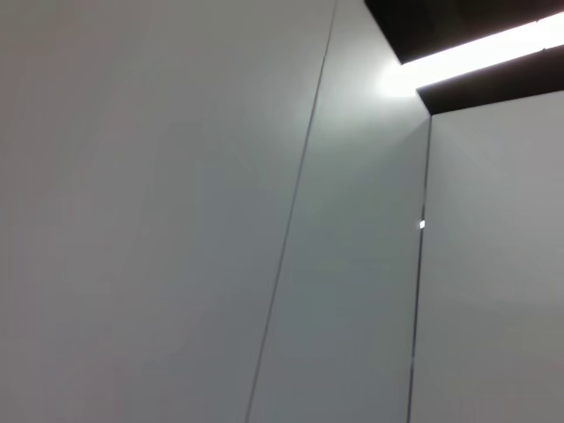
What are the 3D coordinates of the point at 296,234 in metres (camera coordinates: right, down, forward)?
(0.028, 0.028, 0.722)

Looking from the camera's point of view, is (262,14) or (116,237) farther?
(262,14)

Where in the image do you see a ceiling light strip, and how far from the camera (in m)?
(493,44), 2.742 m

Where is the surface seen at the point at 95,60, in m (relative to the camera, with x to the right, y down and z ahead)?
(-0.156, -0.133, 0.468)

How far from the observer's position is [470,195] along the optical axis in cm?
115.6

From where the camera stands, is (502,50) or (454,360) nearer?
(454,360)

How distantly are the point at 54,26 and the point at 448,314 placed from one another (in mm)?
890

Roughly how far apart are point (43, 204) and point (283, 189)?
341mm

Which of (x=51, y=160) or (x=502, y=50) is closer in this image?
(x=51, y=160)

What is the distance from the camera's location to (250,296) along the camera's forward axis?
0.62 metres

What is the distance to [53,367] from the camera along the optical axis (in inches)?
16.41

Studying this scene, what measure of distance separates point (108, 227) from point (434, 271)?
823 mm

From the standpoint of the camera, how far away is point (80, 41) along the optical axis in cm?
45.7

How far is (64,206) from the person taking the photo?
43.4 cm

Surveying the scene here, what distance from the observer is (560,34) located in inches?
101.14

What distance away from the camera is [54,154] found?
429 millimetres

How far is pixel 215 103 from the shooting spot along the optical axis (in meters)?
0.60

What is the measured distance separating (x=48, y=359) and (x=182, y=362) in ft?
0.47
